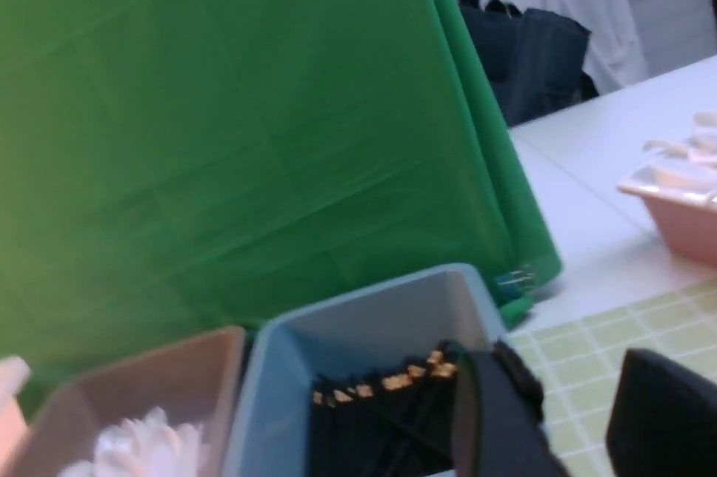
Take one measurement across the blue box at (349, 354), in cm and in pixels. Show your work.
Actual span: about 27.9 cm
Endpoints: (230, 438), (474, 268)
Span in pixels = sqrt((474 - 230)^2 + (438 - 268)^2) = 297 px
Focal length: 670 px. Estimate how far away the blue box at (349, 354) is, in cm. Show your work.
Depth = focal length * actual span / span in pixels = 670 * 27.9 / 297 = 62.9 cm
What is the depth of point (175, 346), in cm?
73.9
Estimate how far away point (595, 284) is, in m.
0.73
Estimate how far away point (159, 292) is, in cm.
74.5
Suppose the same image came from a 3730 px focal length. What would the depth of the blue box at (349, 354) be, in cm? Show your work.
Depth = focal length * actual span / span in pixels = 3730 * 27.9 / 297 = 350.4 cm
